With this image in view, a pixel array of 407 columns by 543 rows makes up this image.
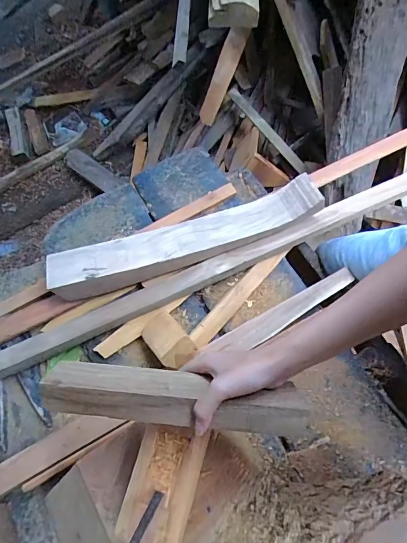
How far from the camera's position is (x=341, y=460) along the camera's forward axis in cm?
57.4

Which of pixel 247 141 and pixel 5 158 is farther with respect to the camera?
pixel 5 158

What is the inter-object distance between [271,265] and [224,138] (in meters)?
0.929

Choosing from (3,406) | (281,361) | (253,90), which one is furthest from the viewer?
(253,90)

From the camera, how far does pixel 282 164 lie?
4.258ft

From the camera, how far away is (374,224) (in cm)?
113.5

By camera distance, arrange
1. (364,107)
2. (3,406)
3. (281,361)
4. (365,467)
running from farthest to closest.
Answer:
1. (364,107)
2. (3,406)
3. (365,467)
4. (281,361)

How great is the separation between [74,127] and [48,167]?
0.701ft

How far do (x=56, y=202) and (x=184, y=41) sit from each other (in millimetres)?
826

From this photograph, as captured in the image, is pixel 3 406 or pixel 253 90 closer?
pixel 3 406

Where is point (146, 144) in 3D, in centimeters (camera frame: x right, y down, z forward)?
(-23.1, -51.2, 145.9)

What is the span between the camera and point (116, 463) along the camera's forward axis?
1.503ft

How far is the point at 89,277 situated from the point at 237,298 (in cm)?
26.9

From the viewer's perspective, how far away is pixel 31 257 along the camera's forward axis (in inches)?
56.55

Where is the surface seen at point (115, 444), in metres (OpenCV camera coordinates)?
(-0.114, 0.223, 0.467)

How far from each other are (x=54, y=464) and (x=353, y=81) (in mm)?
1127

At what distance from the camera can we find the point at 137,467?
0.407 metres

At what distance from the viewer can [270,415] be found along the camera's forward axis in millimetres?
355

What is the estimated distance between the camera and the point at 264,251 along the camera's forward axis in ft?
2.217

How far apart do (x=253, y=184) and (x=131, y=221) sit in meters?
0.282

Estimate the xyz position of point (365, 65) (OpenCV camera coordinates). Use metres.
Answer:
(0.430, -0.548, 0.961)

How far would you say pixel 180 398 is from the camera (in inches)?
14.26

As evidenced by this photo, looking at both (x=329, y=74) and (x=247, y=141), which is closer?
(x=329, y=74)
